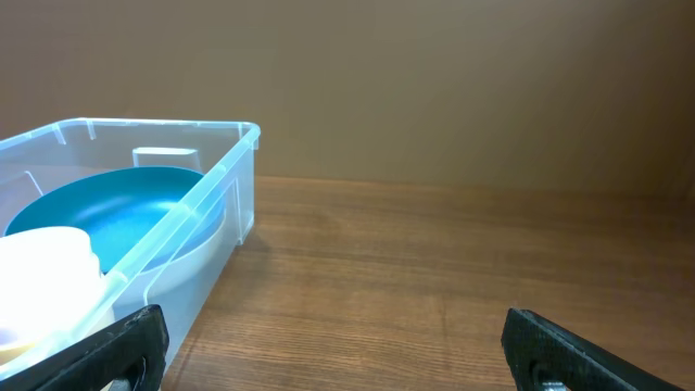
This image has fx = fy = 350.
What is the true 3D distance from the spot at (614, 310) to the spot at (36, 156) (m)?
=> 0.669 m
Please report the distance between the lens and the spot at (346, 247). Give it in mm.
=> 449 mm
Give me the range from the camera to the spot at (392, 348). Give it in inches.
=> 12.2 in
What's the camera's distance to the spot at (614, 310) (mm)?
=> 359 mm
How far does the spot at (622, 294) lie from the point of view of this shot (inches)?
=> 14.9 in
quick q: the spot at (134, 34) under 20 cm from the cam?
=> nope
